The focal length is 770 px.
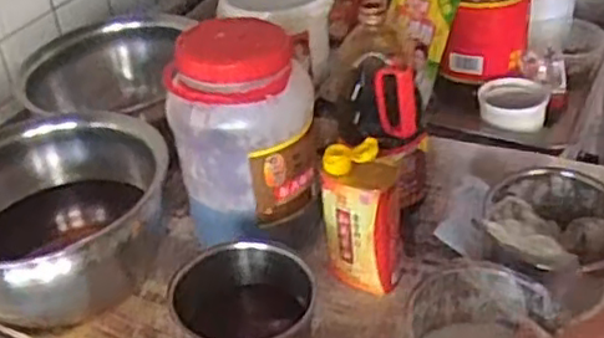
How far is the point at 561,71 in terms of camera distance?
1.201 metres

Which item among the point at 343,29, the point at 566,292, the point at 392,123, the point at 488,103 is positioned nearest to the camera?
the point at 566,292

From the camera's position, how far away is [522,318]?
81.0 cm

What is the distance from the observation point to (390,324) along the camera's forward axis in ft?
2.885

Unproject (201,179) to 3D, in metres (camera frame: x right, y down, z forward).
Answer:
(-0.122, 0.013, 0.936)

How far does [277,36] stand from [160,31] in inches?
16.52

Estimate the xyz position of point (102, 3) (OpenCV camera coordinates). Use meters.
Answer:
(-0.449, -0.375, 1.722)

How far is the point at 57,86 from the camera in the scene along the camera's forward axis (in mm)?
1212

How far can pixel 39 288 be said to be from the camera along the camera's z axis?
0.871 meters

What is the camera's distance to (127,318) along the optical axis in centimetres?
92.6

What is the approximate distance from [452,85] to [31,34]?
87.5cm

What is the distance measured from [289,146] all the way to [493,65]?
47.5cm

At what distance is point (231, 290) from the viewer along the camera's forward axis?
892 millimetres

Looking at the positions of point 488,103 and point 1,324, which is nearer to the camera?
point 1,324

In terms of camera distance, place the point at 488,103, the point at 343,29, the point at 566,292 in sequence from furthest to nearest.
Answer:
the point at 343,29 → the point at 488,103 → the point at 566,292

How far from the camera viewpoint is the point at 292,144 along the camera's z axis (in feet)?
2.963

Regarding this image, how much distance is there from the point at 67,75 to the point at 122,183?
0.805 ft

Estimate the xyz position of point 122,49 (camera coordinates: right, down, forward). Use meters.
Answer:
(-0.300, -0.201, 1.283)

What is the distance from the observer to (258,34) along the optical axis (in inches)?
36.82

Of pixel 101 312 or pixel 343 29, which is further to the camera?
pixel 343 29

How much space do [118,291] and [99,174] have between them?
0.208 meters

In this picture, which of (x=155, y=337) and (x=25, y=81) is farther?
(x=25, y=81)

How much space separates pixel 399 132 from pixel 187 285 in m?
0.332
